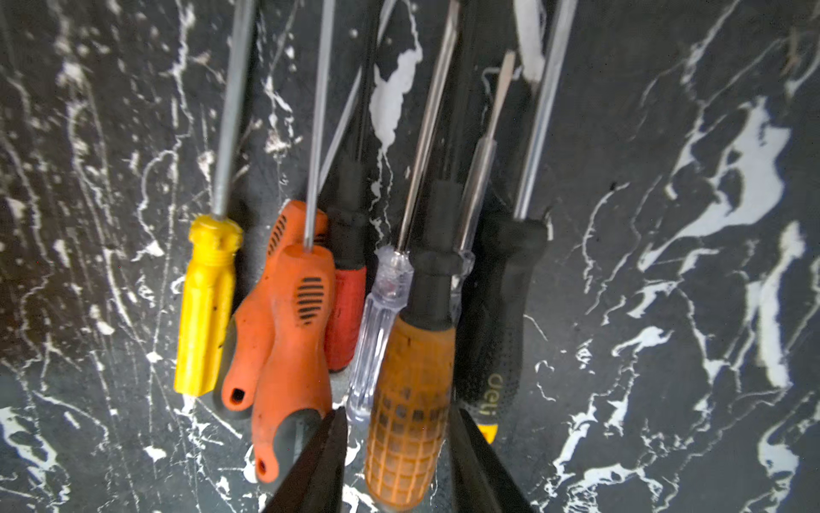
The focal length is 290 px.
Which way, left or right in the image, would the amber-handled screwdriver at (x=412, y=400) be shoved if the yellow handle at (x=206, y=307) were pushed straight into it?
Right

A speaker who always confuses left and right asks for 'the right one' of the yellow handle at (x=206, y=307) and the amber-handled screwdriver at (x=412, y=400) in this picture. Which do they actually want, the yellow handle at (x=206, y=307) or the amber-handled screwdriver at (x=412, y=400)?
The yellow handle

